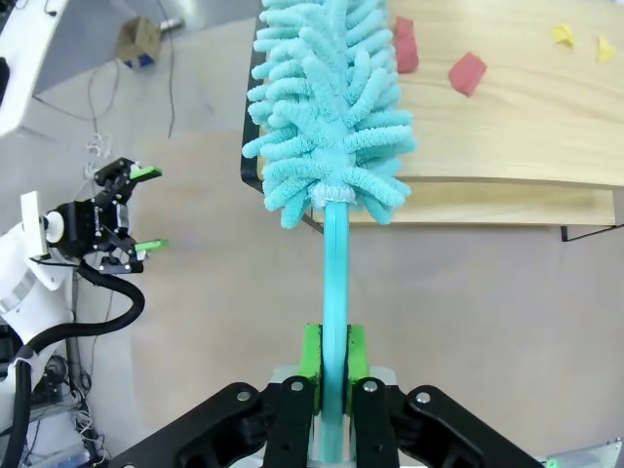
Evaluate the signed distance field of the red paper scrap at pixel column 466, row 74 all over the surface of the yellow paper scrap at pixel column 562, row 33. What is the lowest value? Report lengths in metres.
0.075
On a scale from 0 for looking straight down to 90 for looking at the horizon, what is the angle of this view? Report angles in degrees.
14
